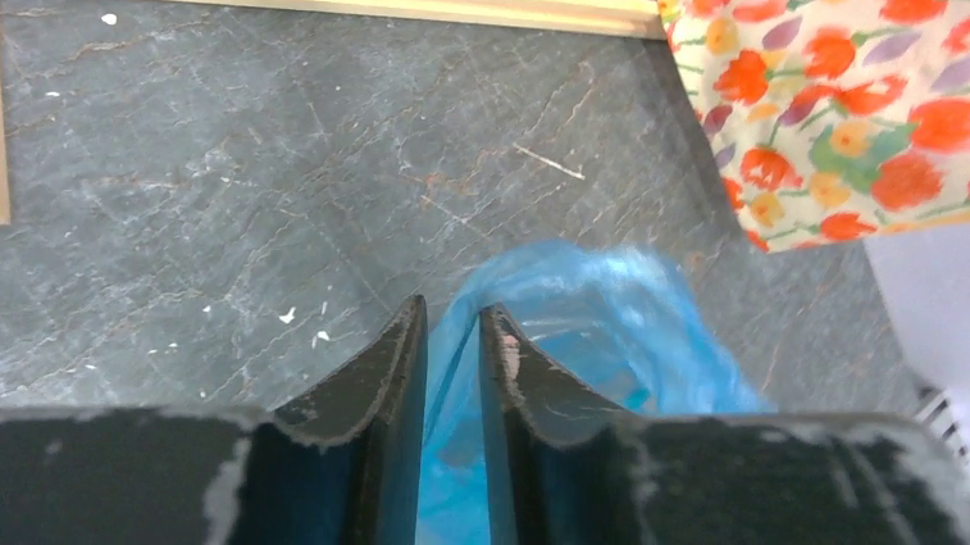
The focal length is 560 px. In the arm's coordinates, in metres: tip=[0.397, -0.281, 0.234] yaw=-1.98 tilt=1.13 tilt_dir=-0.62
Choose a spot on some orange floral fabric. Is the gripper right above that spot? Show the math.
Orange floral fabric: at (828, 22)
Going straight down, the gripper lands at: (310, 332)
Gap right in the image: about 0.309 m
Gap up in the image: about 0.205 m
Image right, in the arm's axes = (cos(yaw), sin(yaw)) = (cos(-1.98), sin(-1.98)) = (-0.398, -0.917)
Image up, in the arm's axes = (-sin(yaw), cos(yaw)) = (0.917, -0.398)
Move = gap right * image right + gap up * image up = 0.309 * (-0.398, -0.917) + 0.205 * (0.917, -0.398) = (0.065, -0.365) m
New position = tip + move = (0.397, -0.281) + (0.065, -0.365) = (0.462, -0.646) m
Length of the move = sqrt(0.065^2 + (-0.365)^2) = 0.371 m
Lined up (within 0.02 m)? 0.371 >= 0.02, so no
